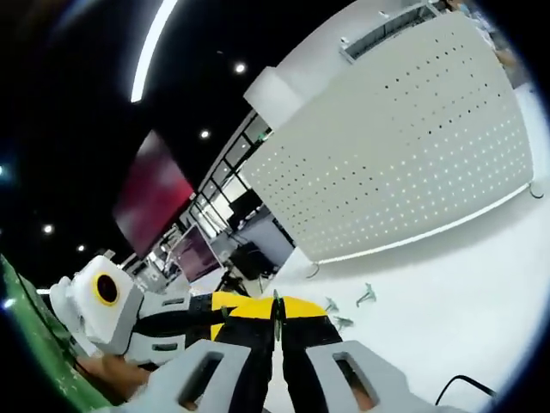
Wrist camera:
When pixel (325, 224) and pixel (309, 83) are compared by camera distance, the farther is pixel (309, 83).
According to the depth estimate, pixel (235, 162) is 458.7 cm from the camera.
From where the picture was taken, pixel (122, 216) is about 70.6 cm away.
